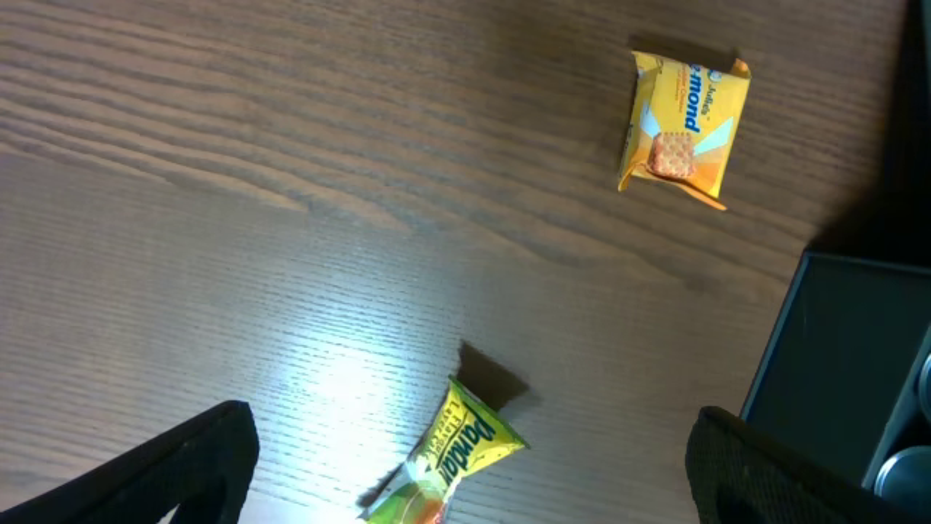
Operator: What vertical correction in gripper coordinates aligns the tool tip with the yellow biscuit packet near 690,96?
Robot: Up 1.7 inches.
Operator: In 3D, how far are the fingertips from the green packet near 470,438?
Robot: 6.4 inches.
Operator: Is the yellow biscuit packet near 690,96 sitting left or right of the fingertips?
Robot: Right.
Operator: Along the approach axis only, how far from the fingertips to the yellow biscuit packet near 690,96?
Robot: 6.8 inches.
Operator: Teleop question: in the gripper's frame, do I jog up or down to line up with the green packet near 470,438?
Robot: Down.
